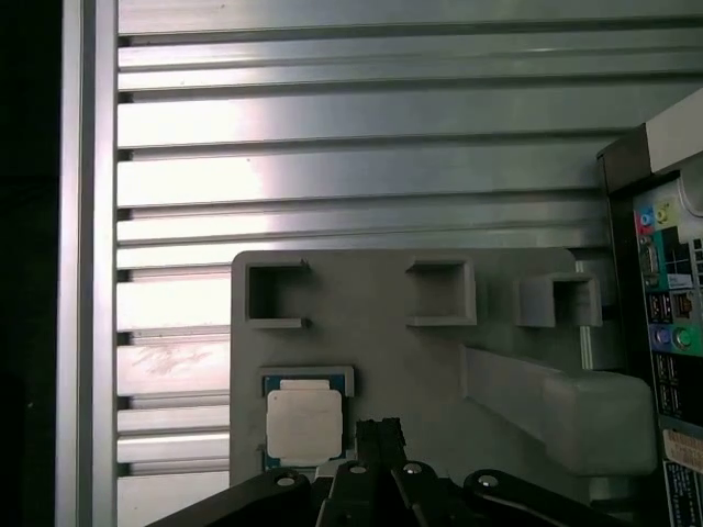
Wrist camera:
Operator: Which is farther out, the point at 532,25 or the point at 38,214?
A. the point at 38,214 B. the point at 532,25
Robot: A
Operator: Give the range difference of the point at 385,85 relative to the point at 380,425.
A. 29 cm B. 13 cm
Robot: B
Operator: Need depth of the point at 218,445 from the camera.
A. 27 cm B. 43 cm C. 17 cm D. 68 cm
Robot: A
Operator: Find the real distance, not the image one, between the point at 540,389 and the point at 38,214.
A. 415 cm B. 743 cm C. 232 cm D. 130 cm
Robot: D
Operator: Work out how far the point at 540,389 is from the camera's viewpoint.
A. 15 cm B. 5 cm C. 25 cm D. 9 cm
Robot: A
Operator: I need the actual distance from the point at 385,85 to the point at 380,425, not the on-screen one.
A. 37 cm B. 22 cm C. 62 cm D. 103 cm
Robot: B
